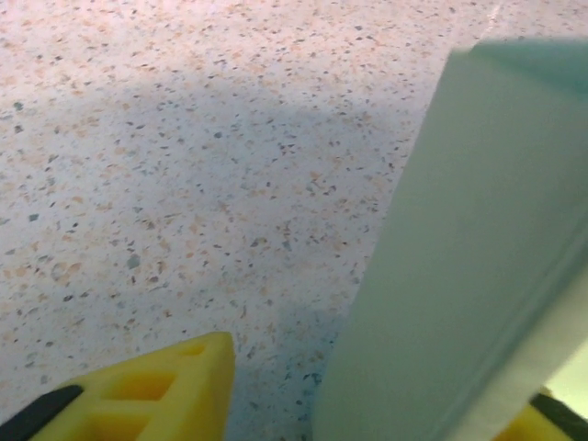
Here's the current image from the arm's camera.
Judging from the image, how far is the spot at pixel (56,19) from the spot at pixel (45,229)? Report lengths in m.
0.109 m

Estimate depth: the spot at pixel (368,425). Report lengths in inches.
2.9 in

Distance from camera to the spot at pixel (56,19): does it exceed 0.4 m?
No

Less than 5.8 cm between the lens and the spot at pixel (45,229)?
No

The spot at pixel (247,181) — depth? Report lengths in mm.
145 mm

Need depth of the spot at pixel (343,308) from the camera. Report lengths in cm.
12.8 cm

